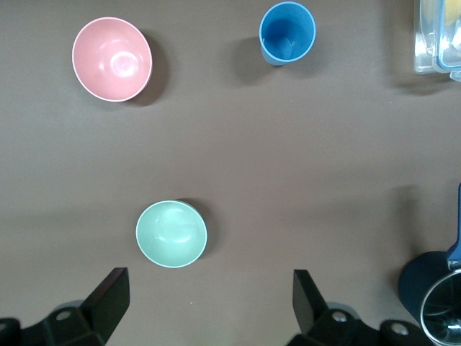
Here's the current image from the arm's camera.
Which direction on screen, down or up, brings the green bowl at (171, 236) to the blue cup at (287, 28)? Up
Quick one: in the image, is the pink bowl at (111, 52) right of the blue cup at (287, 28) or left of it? Left
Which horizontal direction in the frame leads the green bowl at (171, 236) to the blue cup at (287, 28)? Right
